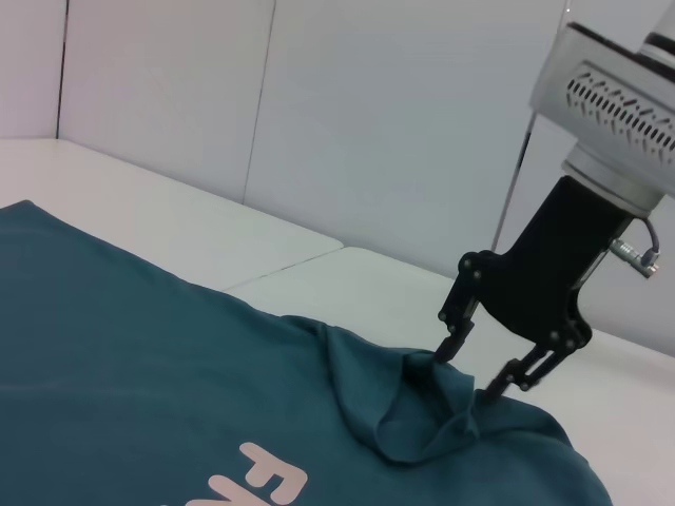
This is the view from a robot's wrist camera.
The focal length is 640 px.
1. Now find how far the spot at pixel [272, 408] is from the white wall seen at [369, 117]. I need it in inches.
20.7 in
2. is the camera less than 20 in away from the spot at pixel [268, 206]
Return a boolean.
false
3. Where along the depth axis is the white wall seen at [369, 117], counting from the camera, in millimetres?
877 mm
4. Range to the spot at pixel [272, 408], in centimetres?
45.4 cm
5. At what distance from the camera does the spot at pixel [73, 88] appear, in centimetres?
108.7 cm
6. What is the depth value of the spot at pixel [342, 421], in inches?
18.0 in
